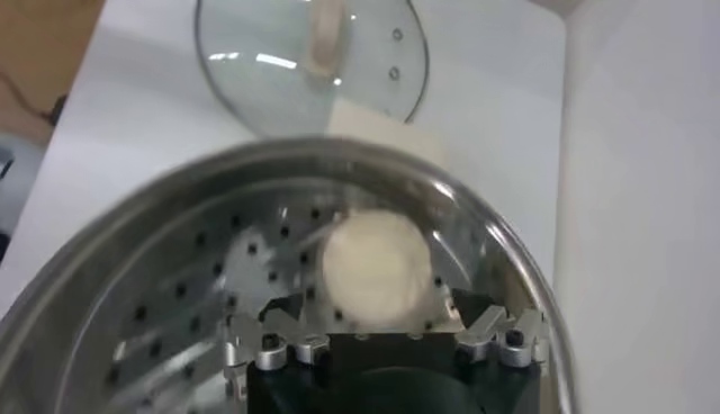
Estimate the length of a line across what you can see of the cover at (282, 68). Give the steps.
Real size ≈ 27.5 cm
Opposite edges: (204, 68), (426, 68)
Size in pixels = 426 − 204 = 222 px
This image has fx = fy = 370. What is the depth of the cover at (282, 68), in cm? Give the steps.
Distance = focal length × real size ÷ size in pixels = 370 × 27.5 ÷ 222 = 45.8 cm
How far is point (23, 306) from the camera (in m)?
0.16
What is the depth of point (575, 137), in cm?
52.6
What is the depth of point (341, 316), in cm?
25.9
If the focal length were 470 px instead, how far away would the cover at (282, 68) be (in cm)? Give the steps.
Distance = focal length × real size ÷ size in pixels = 470 × 27.5 ÷ 222 = 58.2 cm
